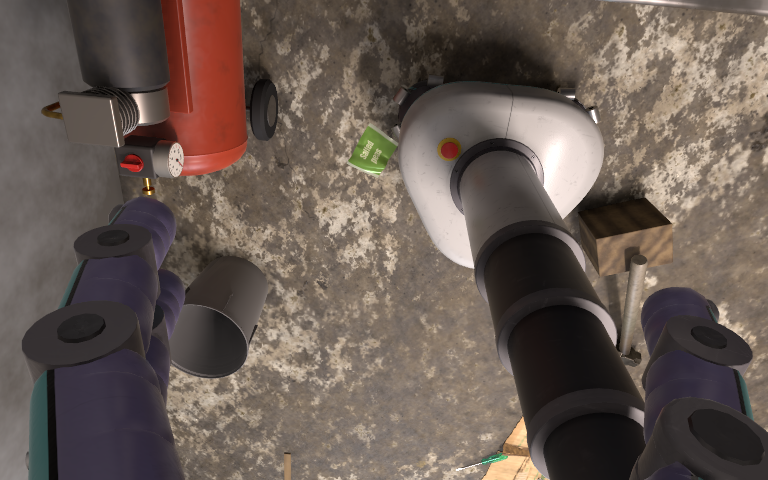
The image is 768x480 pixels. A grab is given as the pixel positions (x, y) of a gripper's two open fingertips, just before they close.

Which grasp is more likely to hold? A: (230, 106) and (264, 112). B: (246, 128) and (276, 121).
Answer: B

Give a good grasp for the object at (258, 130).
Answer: [[244, 111], [277, 112]]

